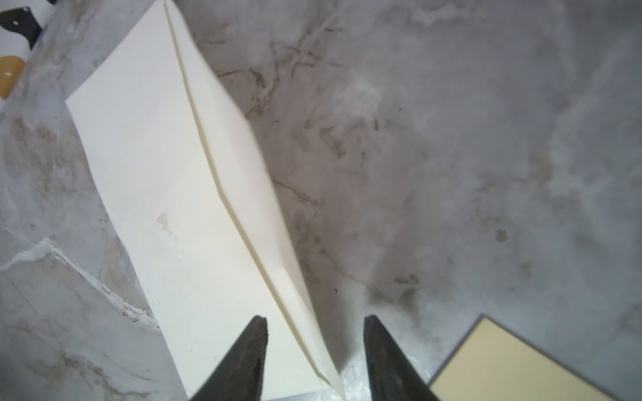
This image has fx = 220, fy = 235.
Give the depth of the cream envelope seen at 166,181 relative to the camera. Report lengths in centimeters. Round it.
14
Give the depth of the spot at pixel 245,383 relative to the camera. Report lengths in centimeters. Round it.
7
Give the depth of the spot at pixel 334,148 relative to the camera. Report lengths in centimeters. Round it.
10
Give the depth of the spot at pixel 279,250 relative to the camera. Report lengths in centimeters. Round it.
12
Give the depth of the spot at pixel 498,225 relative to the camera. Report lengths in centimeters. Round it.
9
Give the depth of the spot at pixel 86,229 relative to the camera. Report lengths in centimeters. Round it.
17
